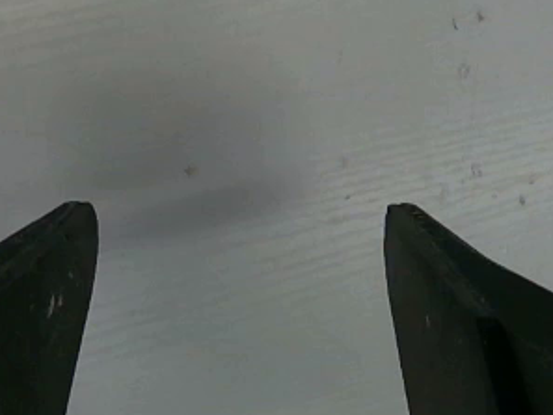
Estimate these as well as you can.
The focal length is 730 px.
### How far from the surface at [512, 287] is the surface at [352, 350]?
5.3 in.

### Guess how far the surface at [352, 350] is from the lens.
9.0 in.

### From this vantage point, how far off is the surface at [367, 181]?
8.4 in.

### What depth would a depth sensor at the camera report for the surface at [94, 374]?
8.6 in.

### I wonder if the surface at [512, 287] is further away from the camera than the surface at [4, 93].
No.

